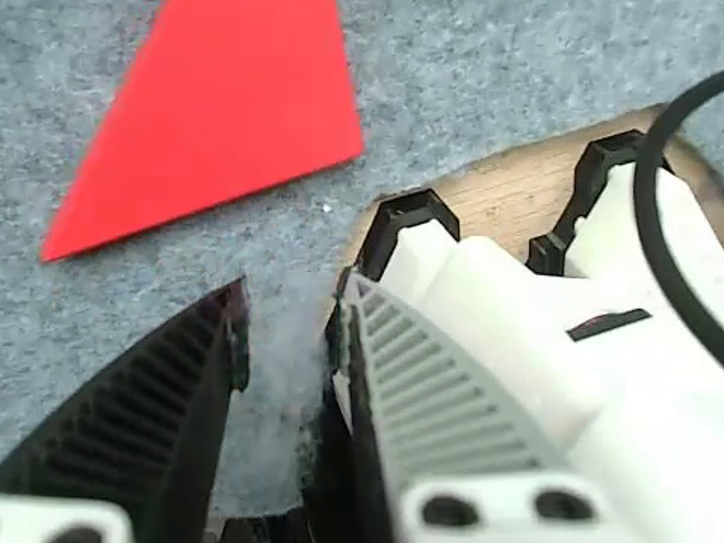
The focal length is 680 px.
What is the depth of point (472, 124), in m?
0.151
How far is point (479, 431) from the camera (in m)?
0.086
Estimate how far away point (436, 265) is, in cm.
14.3
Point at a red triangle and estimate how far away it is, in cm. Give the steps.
Location: (235, 102)
Endpoints: (150, 36), (361, 143)
Span in the image = sqrt((361 - 150)^2 + (143 - 36)^2) = 237 px
Physical span: about 4.8 cm
Distance = focal length * physical span / span in the image = 680 * 4.8 / 237 = 13.8 cm
